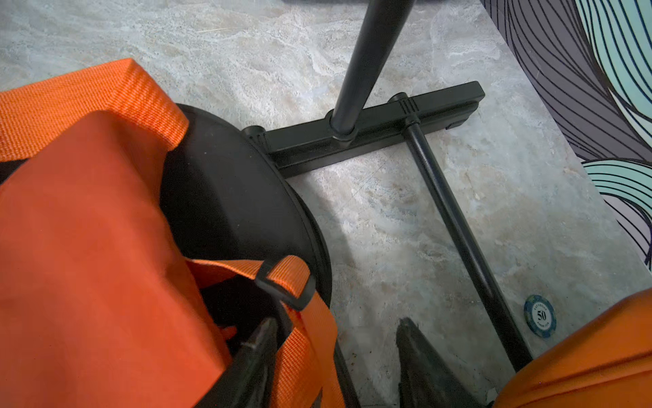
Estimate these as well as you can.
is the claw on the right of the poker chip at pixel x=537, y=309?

No

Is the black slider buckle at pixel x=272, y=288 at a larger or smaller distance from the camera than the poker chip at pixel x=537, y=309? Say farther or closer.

Closer

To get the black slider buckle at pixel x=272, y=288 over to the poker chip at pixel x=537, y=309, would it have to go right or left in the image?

Right

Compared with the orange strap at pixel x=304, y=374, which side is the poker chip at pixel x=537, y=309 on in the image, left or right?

Right

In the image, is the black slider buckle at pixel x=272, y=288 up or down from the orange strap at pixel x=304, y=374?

Up

